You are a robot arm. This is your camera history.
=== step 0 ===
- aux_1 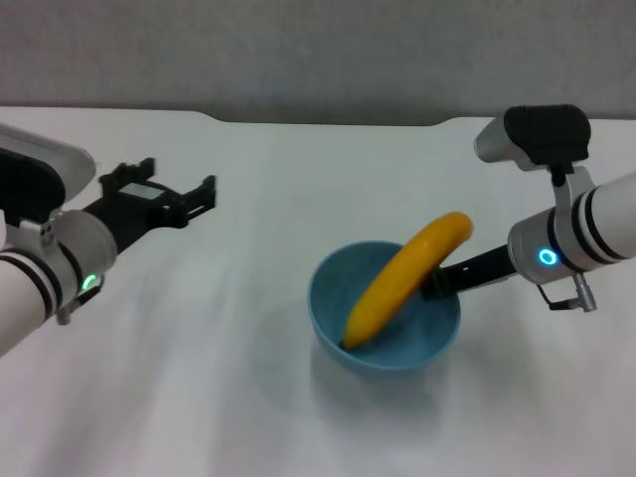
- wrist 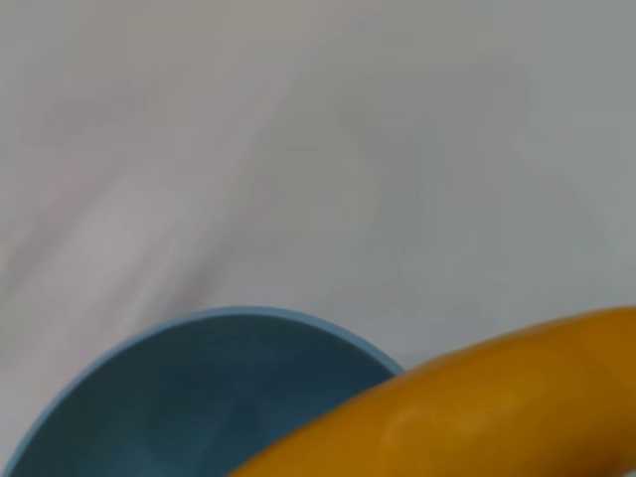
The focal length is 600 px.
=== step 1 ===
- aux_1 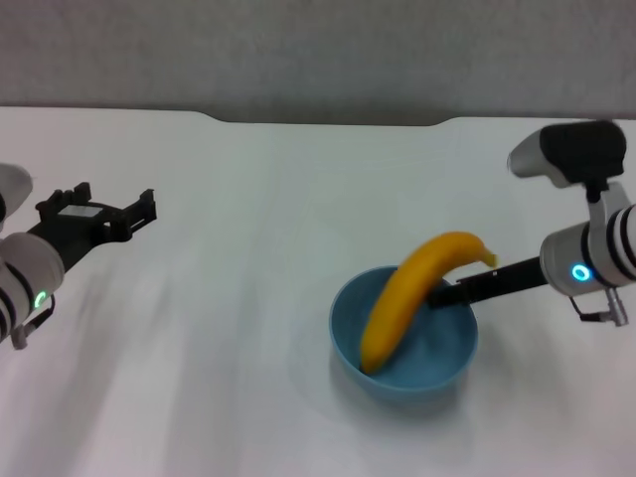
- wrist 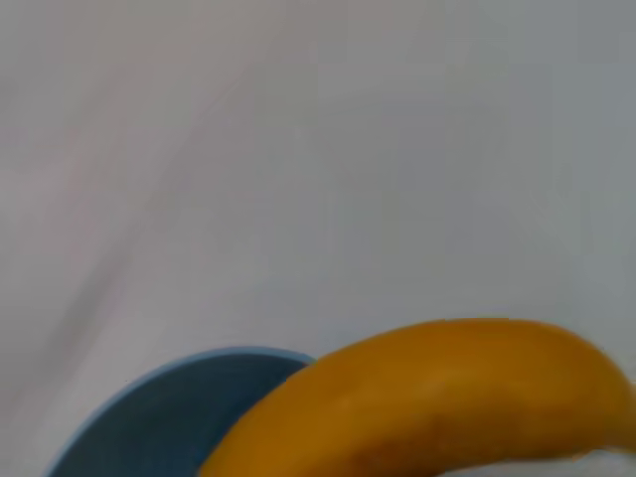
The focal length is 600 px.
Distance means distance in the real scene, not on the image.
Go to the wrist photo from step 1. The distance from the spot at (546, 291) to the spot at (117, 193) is 23.4 cm.
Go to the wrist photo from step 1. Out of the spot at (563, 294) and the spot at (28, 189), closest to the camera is the spot at (563, 294).
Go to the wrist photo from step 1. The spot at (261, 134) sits 33.9 cm from the camera.
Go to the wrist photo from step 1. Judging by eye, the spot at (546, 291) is 26.5 cm from the camera.
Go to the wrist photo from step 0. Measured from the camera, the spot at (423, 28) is 35.0 cm away.
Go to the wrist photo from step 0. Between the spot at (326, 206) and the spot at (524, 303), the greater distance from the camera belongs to the spot at (326, 206).
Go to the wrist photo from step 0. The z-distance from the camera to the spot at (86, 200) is 35.6 cm.
